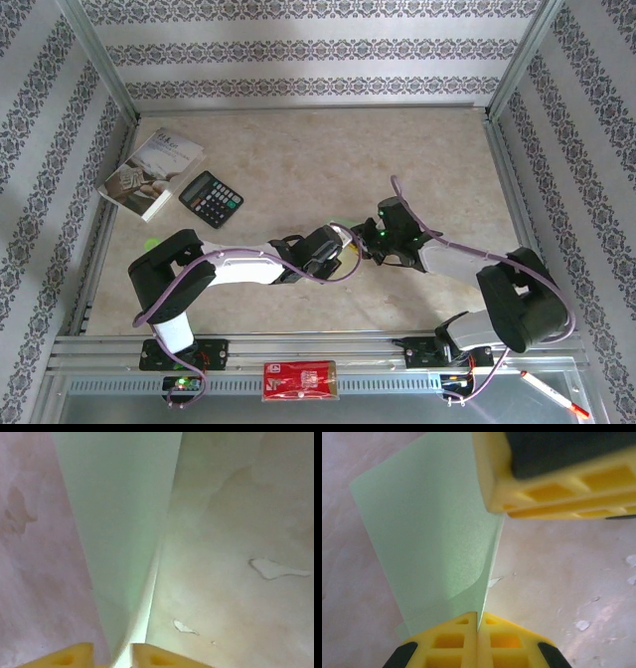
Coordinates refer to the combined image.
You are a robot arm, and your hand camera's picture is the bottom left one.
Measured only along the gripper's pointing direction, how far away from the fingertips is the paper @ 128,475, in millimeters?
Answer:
56mm
